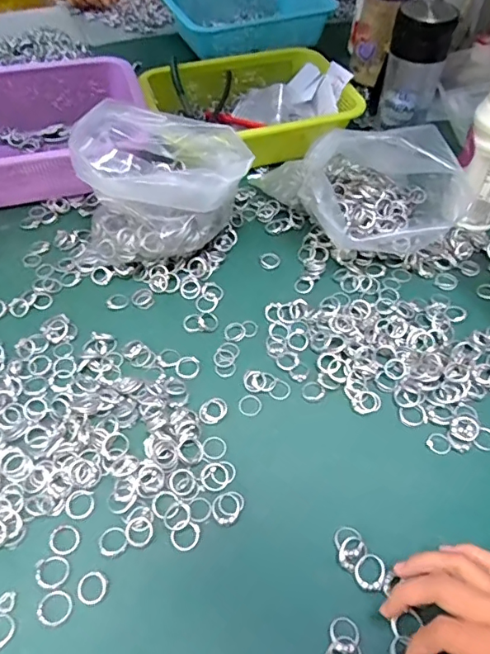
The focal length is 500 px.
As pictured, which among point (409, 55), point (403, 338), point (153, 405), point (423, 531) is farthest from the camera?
point (409, 55)

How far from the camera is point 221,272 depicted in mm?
546

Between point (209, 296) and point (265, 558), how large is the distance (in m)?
0.260

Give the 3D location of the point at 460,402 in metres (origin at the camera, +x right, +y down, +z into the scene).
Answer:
(0.191, 0.067, 0.443)

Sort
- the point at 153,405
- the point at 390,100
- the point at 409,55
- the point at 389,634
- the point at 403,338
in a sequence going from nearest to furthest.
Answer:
the point at 389,634, the point at 153,405, the point at 403,338, the point at 409,55, the point at 390,100

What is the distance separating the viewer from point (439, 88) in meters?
0.766

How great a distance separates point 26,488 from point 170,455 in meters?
0.113

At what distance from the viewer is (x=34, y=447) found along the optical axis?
0.409 m

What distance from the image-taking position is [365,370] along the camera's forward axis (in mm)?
464

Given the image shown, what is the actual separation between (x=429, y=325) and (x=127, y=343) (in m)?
0.298

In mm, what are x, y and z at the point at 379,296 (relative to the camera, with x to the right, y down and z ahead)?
(141, -33, 527)

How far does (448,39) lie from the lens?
54.7 centimetres

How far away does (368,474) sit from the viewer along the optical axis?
16.10 inches

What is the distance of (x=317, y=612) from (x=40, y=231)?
0.483 metres

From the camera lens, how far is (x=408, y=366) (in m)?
0.463

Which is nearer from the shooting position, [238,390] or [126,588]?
[126,588]

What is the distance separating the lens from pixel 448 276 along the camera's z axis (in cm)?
54.9

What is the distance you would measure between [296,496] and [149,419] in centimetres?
13.8

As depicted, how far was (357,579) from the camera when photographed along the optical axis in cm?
35.5

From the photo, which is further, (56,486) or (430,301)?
(430,301)

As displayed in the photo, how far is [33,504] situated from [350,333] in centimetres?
31.3

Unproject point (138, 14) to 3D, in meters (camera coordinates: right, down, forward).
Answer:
(-0.200, -0.584, 0.937)

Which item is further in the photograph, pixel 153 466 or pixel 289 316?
pixel 289 316
